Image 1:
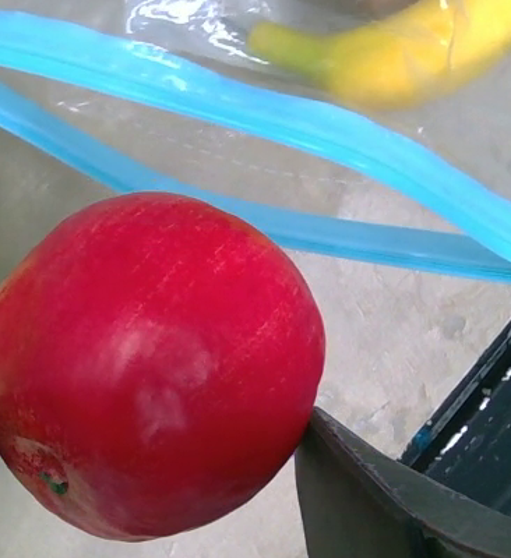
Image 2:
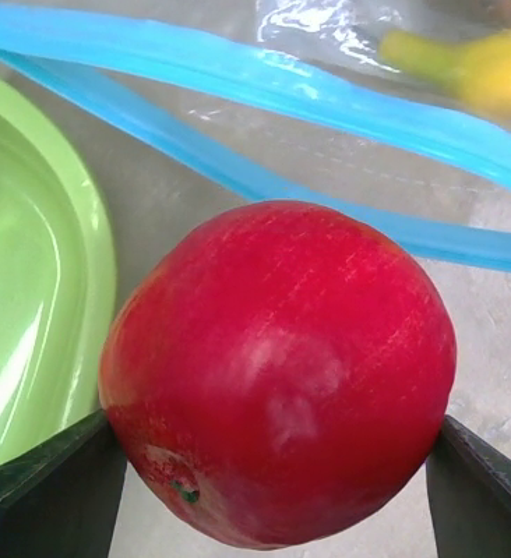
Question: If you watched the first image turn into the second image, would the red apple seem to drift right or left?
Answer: Right.

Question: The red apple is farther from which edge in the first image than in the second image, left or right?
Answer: Right.

